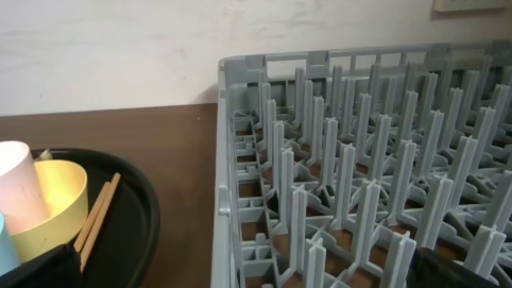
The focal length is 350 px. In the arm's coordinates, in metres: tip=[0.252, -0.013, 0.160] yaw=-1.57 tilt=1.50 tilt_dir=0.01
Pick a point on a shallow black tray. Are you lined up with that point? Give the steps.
Shallow black tray: at (123, 251)
Where the gripper would land if lowered vertically: below the image
Offset right in the image ≈ -0.122 m
Offset up in the image ≈ 0.164 m
Image right, in the arm's axes = (cos(yaw), sin(yaw)) = (cos(-1.57), sin(-1.57)) = (0.001, -1.000)
Image up, in the arm's axes = (-sin(yaw), cos(yaw)) = (1.000, 0.001)
Move = offset right × image right + offset up × image up = -0.122 × (0.001, -1.000) + 0.164 × (1.000, 0.001) = (0.164, 0.122) m
Goal = tip + move = (0.252, -0.013) + (0.164, 0.122) = (0.416, 0.109) m
Length of the move = √(0.164² + 0.122²) = 0.204 m
Lined up (within 0.02 m)? 0.204 ≥ 0.02, so no
